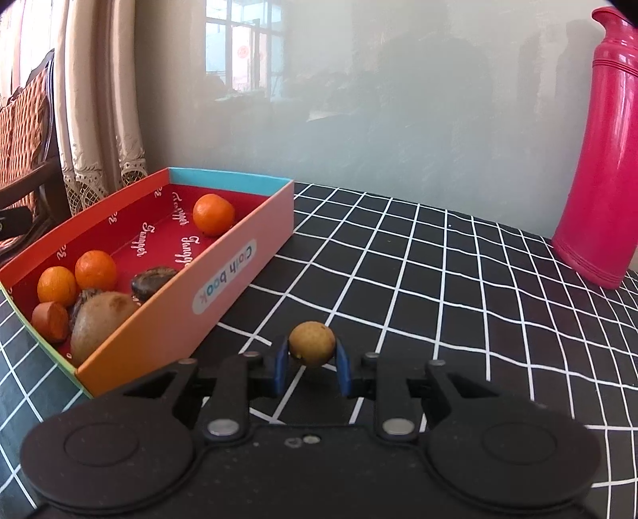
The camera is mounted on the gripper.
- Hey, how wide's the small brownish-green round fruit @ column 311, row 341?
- 2.2 centimeters
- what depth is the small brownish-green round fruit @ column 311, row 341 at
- 13.1 centimeters
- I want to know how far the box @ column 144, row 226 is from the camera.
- 29.9 centimeters
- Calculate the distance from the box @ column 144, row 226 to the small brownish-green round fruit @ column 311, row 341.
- 26.9 centimeters
